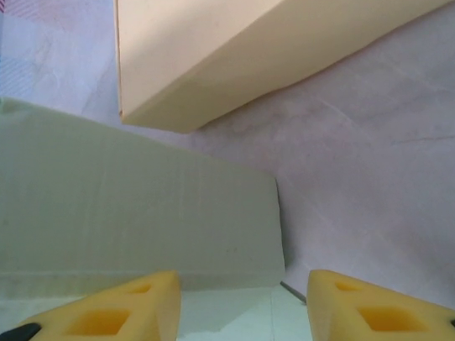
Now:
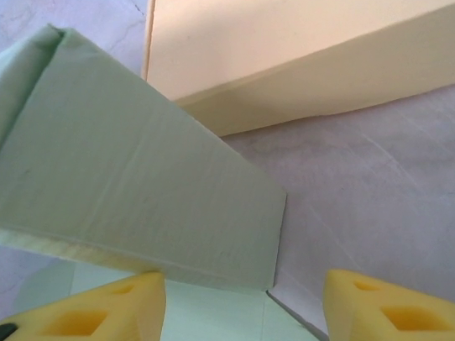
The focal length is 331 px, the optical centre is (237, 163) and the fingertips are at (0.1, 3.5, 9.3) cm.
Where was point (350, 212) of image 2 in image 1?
[317, 176]
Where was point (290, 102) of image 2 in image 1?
[243, 83]
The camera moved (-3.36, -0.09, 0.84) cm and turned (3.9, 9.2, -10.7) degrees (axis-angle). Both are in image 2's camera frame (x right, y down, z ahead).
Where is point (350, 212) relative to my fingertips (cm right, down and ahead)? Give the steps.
Same point in image 1: (317, 176)
Lens distortion: small
With the camera's turn undone = (317, 176) rotated by (-3.9, -9.2, 10.7) degrees = (257, 207)
Shift in x = 257 - 350 = -93 px
Pixels from centre = 257 - 237 = 20 px
Depth = (focal length · move right - pixels from centre · move ahead) / shift = (331 · (-3.36) - 20 · 0.84) / (-93) = (-1112.16 - 16.8) / (-93) = -1128.96 / (-93) = 12.1 cm
Right of the camera = (x - centre x) · depth / focal length = (350 - 237) · 12.1 / 331 = 4.1 cm
Down from the camera = (y - centre y) · depth / focal length = (212 - 163) · 12.1 / 331 = 1.8 cm
From the fingertips = (right, down, depth) - fingertips = (4.1, 1.8, 12.1) - (0.1, 3.5, 9.3) = (4.0, -1.7, 2.8) cm
Between the fingers? no
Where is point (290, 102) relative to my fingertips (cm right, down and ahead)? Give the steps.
Same point in image 1: (243, 83)
Lens distortion: small
With the camera's turn undone = (243, 83) rotated by (-3.9, -9.2, 10.7) degrees = (203, 104)
Shift in x = 203 - 290 = -87 px
Pixels from centre = 203 - 237 = -34 px
Depth = (focal length · move right - pixels from centre · move ahead) / shift = (331 · (-3.36) - (-34) · 0.84) / (-87) = (-1112.16 - (-28.56)) / (-87) = -1083.6 / (-87) = 12.5 cm
Right of the camera = (x - centre x) · depth / focal length = (290 - 237) · 12.5 / 331 = 2.0 cm
Down from the camera = (y - centre y) · depth / focal length = (102 - 163) · 12.5 / 331 = -2.3 cm
From the fingertips = (right, down, depth) - fingertips = (2.0, -2.3, 12.5) - (0.1, 3.5, 9.3) = (1.9, -5.8, 3.2) cm
Between the fingers? no
